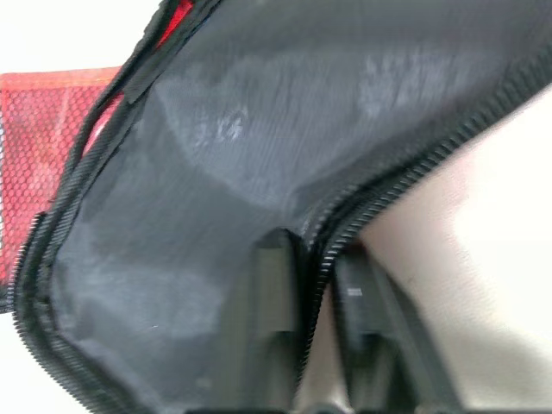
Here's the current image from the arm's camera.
**Which object has the greater depth, pixel x=339, y=154 or pixel x=396, y=335? Reply in plain English.**
My answer is pixel x=339, y=154.

**Measure how far pixel x=133, y=63 and pixel x=95, y=252 are from each other. Report lengths in mm. Reply in plain English.**
Around 79 millimeters, point to point.

**I need to know which is nearer the camera, pixel x=222, y=141 or pixel x=280, y=285. Reply in plain English.**
Should be pixel x=280, y=285.

**i need the depth for pixel x=95, y=252
Report lengths in mm. Reply in plain English.**
Roughly 135 millimeters from the viewpoint.

**Who is nearer to the camera, pixel x=380, y=274 or pixel x=133, y=63? Reply in plain English.**
That's pixel x=380, y=274.

**How much distance lies between pixel x=396, y=335 and pixel x=280, y=285, point to point in mm? Reply in plain English.**
Approximately 23 millimeters.

